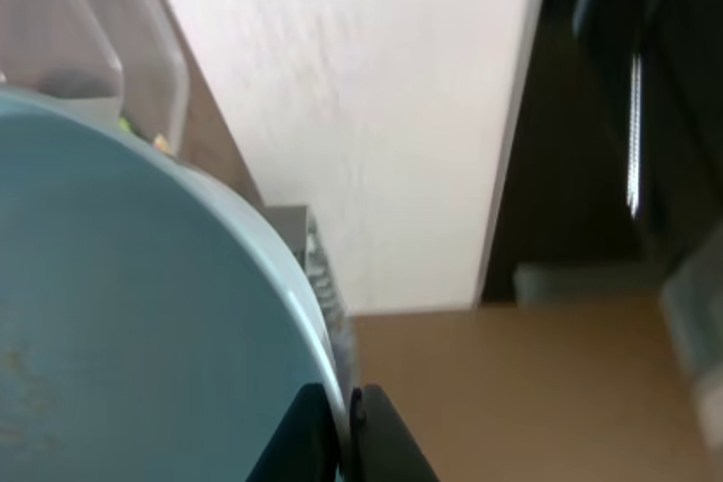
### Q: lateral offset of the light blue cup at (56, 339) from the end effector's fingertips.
71 mm to the left

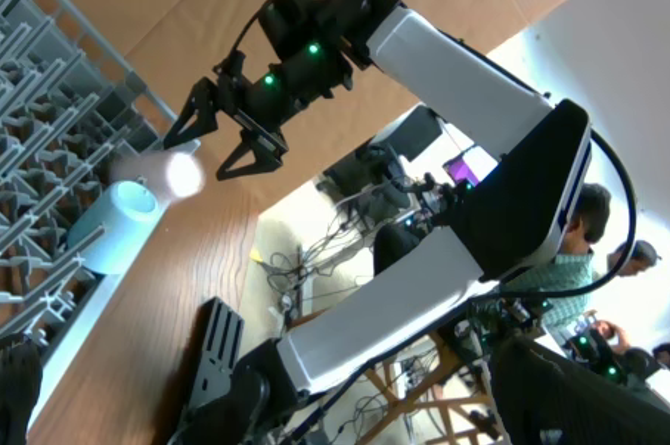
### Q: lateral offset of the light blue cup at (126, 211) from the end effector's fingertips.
144 mm to the left

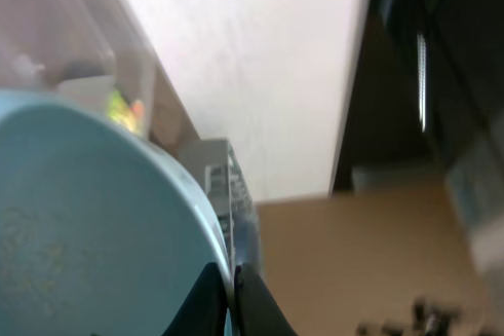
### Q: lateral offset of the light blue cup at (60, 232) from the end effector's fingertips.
72 mm to the left

